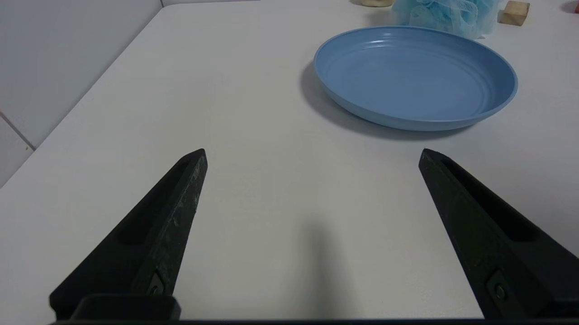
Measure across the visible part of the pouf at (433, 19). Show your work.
Actual size ≈ 12.6 cm
Opposite edges: (396, 19), (496, 19)
Size in the image = 496 − 396 = 100 px
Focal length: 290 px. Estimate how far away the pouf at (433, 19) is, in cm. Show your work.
Depth = focal length × actual size ÷ size in the image = 290 × 12.6 ÷ 100 = 36.5 cm
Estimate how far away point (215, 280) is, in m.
0.19
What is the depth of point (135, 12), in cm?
44.8
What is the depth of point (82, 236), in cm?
21.1
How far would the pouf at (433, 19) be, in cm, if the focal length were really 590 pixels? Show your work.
Depth = focal length × actual size ÷ size in the image = 590 × 12.6 ÷ 100 = 74.3 cm
